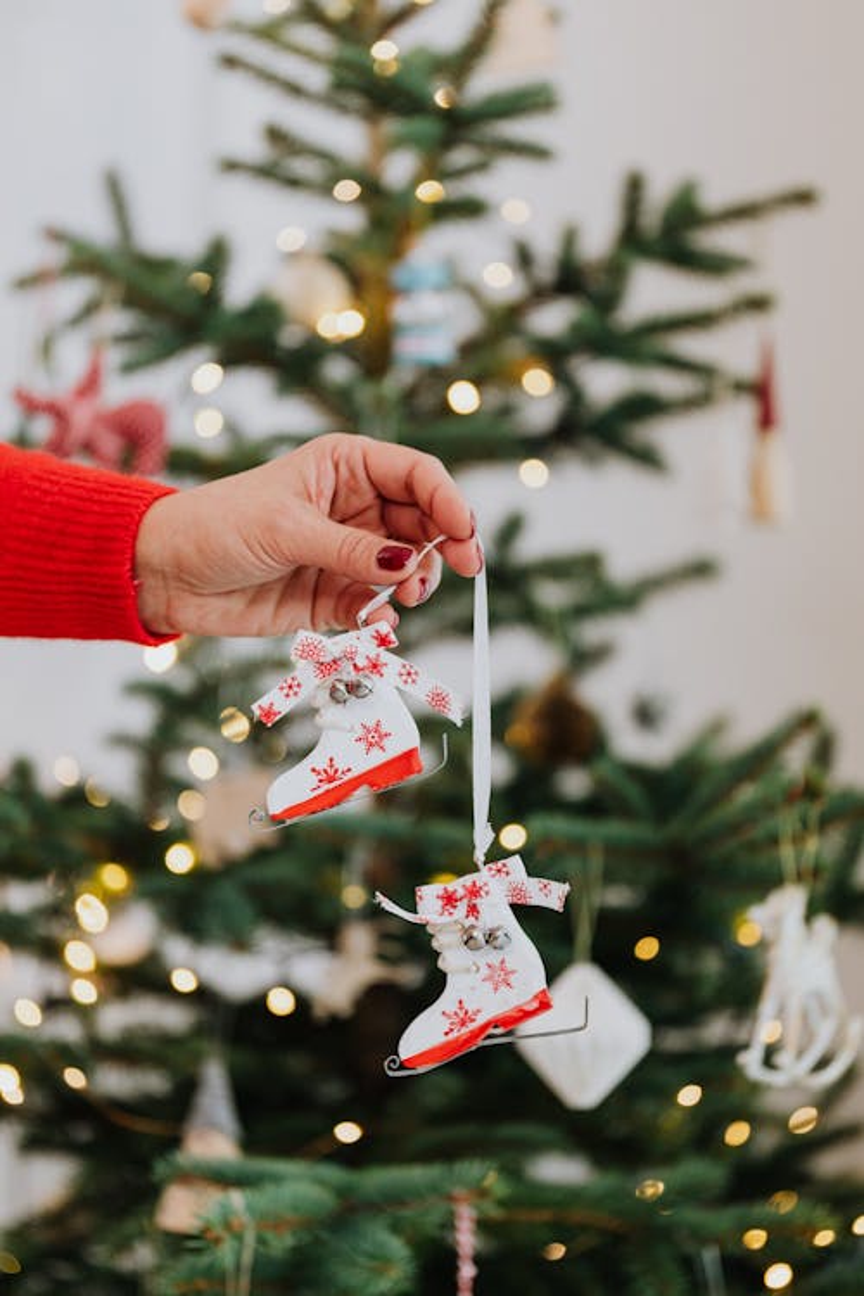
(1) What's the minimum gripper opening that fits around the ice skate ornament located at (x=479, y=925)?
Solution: Roughly 67 mm.
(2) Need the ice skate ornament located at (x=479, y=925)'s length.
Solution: Roughly 170 mm.
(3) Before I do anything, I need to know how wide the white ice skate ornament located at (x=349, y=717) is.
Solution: Roughly 75 mm.
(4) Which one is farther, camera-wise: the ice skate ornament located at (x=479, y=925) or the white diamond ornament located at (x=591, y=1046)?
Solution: The white diamond ornament.
